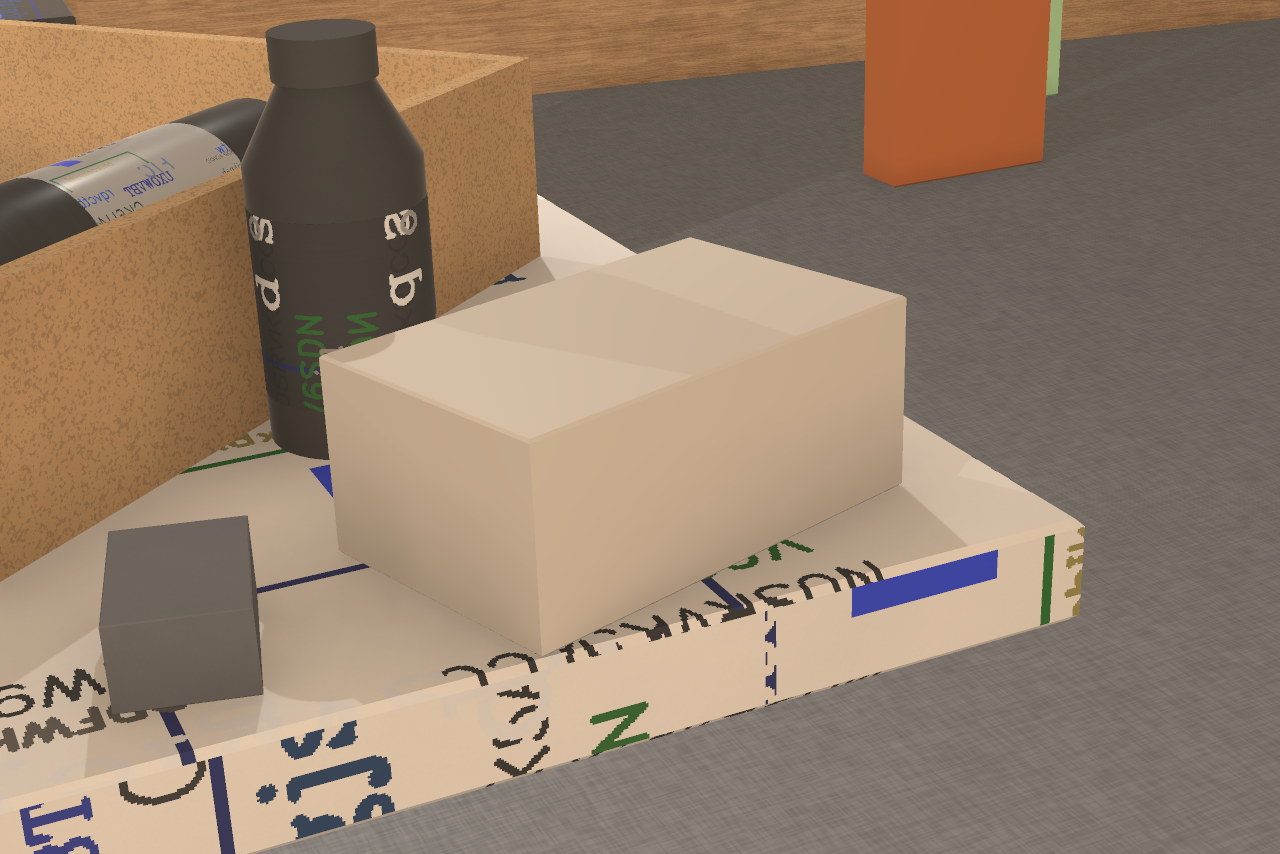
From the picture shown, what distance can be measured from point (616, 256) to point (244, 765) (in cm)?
34.2

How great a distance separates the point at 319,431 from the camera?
54.4 cm

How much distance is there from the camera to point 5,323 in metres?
0.471

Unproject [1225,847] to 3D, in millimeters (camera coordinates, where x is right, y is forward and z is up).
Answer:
(444, 1448, -319)

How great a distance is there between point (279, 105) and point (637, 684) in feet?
0.628

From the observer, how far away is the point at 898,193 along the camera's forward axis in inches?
122.50

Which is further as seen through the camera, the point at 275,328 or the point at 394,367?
the point at 275,328

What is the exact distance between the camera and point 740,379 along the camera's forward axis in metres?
0.460

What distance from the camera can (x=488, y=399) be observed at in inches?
17.29

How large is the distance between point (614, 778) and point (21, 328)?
1.136 metres

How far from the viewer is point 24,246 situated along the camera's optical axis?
57.4 centimetres

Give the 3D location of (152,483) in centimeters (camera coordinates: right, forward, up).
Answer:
(-13.6, 53.1, -1.6)

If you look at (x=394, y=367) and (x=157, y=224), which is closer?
(x=394, y=367)

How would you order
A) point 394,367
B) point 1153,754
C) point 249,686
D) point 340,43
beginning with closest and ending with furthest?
1. point 249,686
2. point 394,367
3. point 340,43
4. point 1153,754

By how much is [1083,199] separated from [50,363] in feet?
8.931

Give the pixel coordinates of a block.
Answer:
(180, 615)

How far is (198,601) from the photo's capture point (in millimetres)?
421

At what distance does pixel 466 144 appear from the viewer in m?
0.658
